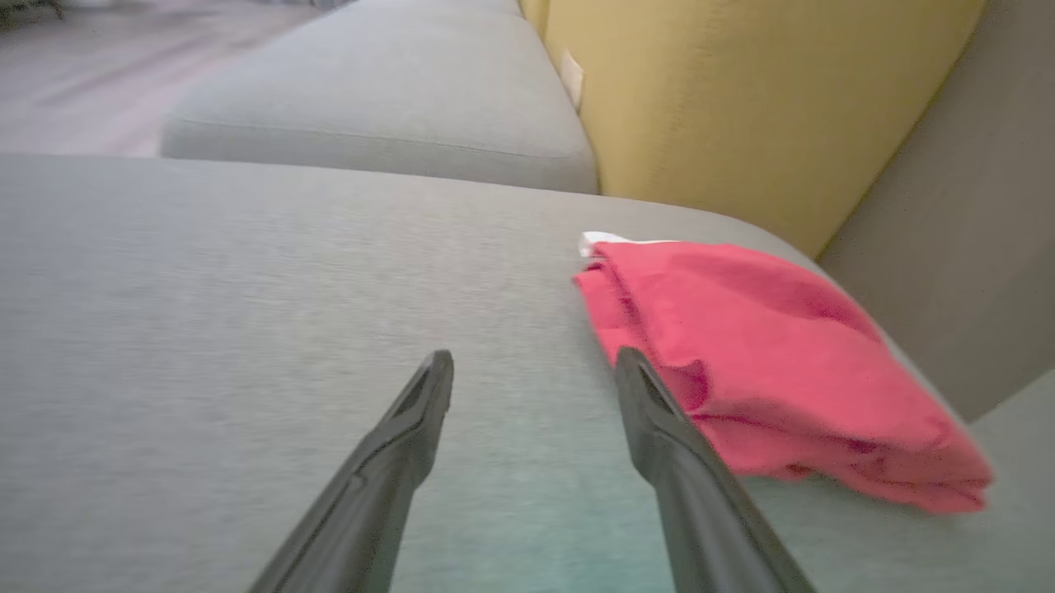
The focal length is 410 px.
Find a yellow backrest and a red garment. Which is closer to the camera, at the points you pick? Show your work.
Yellow backrest: pixel (756, 97), depth ≈ 40.4 cm
Red garment: pixel (760, 343), depth ≈ 15.8 cm
Comparison: 15.8 < 40.4
Answer: red garment
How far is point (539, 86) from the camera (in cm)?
68.0
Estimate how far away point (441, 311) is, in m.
0.207
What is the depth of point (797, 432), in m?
0.146
